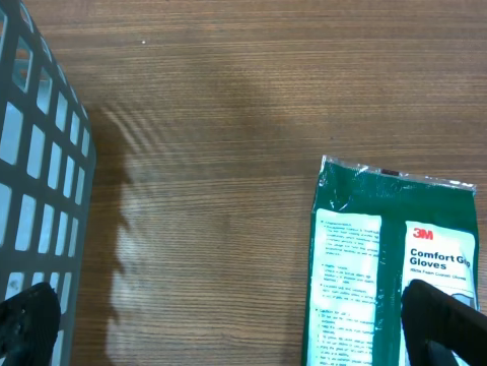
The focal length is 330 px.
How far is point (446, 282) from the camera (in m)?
0.251
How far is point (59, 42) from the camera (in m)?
0.328
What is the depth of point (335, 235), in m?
0.261
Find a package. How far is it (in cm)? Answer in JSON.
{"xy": [394, 235], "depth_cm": 26.0}
